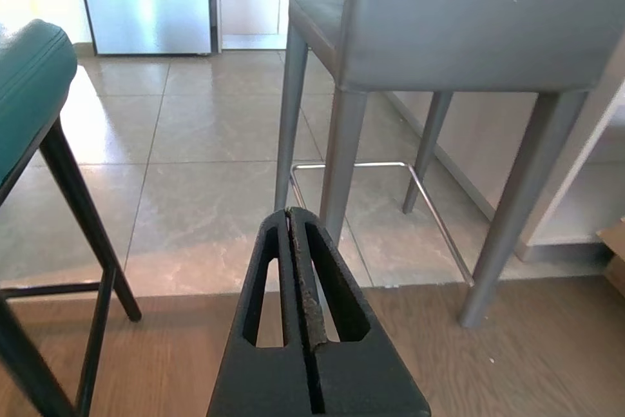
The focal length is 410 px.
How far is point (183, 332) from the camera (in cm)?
90.1
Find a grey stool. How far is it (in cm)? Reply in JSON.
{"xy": [441, 47], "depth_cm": 53.8}
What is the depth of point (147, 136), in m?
1.57
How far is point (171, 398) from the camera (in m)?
0.79
